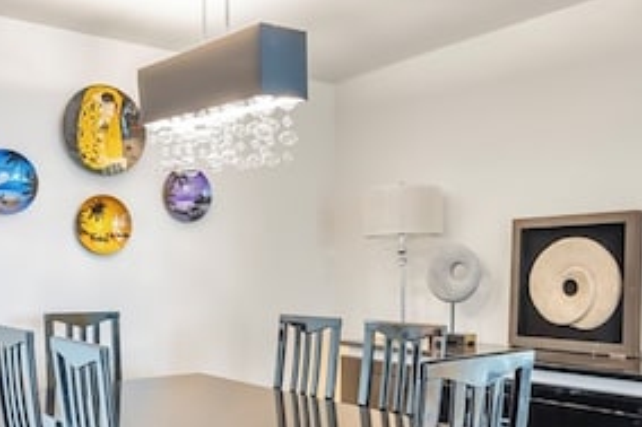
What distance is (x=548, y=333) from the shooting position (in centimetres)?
371

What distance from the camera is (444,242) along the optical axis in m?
4.38

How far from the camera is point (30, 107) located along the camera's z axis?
381cm

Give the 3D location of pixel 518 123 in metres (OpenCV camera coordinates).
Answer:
(1.02, -0.46, 4.05)

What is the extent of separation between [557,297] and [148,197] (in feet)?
7.41

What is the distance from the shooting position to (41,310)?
3755 millimetres

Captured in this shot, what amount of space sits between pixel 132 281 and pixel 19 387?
1.82 meters

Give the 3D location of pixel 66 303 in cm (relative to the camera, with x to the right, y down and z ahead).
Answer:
(-136, 48, 384)

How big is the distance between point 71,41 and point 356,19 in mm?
1518

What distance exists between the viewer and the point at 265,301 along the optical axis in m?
4.74

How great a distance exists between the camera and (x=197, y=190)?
4.44 metres

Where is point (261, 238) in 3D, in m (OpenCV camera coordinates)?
(-0.39, 0.17, 4.77)

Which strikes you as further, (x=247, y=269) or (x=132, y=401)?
(x=247, y=269)

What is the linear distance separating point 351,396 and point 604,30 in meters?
2.18

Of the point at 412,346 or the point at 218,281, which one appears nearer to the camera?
the point at 412,346

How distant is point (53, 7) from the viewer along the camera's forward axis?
11.9 ft

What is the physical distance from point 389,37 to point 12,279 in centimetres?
241

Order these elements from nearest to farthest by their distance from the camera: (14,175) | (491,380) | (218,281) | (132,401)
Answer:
(491,380) → (132,401) → (14,175) → (218,281)

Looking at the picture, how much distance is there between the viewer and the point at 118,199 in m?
4.09

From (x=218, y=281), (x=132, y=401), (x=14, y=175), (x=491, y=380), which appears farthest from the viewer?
(x=218, y=281)

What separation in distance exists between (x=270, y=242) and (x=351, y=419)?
234 centimetres

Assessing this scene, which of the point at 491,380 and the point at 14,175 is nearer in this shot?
the point at 491,380

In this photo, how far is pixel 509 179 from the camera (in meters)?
4.07
